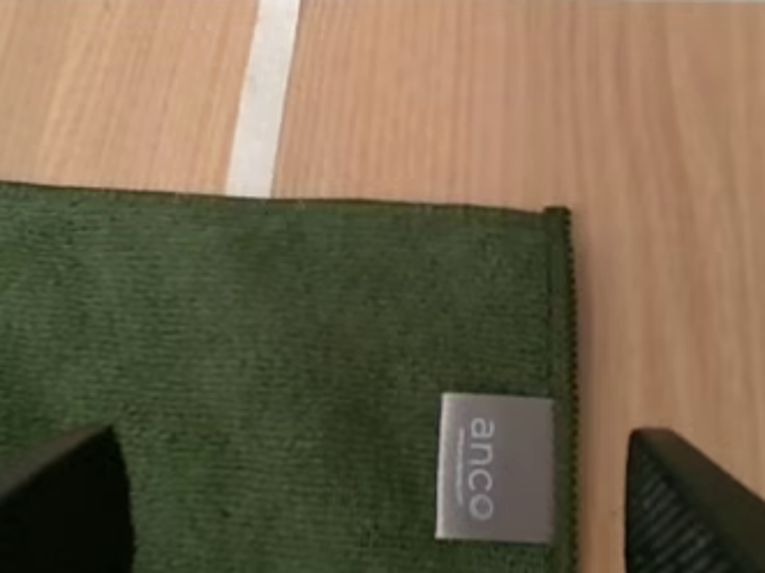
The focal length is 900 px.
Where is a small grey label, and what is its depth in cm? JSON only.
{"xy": [495, 465], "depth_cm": 20.1}
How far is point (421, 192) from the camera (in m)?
0.23
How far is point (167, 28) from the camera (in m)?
0.25
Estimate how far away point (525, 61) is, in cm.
23.7
